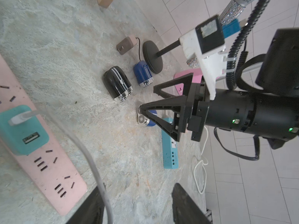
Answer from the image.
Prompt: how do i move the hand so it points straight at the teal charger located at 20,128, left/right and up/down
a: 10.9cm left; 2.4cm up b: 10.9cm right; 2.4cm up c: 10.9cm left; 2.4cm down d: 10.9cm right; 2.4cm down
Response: a

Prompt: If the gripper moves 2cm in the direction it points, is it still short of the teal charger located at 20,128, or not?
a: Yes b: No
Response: a

